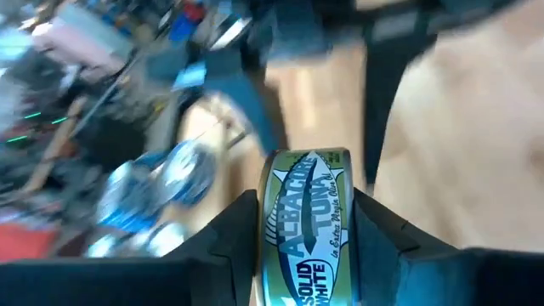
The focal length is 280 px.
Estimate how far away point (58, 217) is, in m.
3.164
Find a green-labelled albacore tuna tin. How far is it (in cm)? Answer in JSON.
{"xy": [307, 183], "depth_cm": 9.3}
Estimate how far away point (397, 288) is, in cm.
6.1
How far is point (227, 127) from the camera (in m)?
0.393
